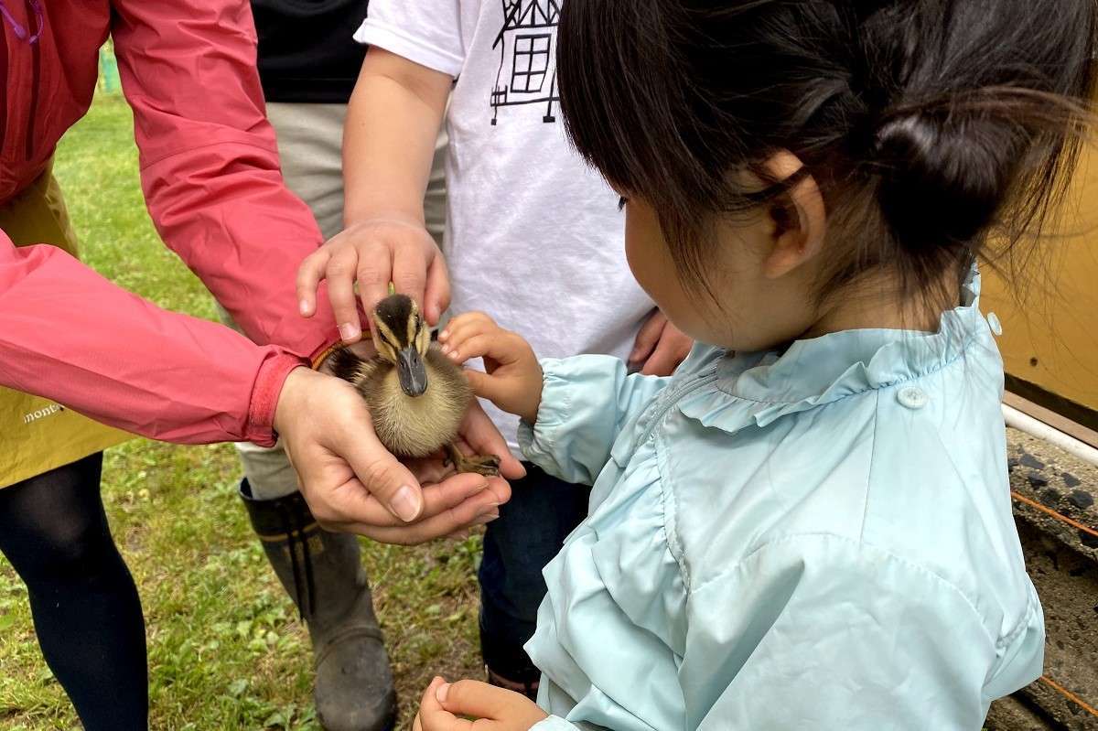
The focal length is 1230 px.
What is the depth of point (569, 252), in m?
0.930
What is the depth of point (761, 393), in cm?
64.6
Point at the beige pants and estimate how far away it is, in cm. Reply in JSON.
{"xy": [328, 205], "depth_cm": 120.2}
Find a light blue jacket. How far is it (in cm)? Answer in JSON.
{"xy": [789, 537], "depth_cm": 58.1}
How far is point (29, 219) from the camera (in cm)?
94.1
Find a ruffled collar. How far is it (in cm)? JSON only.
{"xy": [833, 369], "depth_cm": 62.1}
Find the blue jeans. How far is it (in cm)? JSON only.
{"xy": [523, 566], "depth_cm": 104.1}
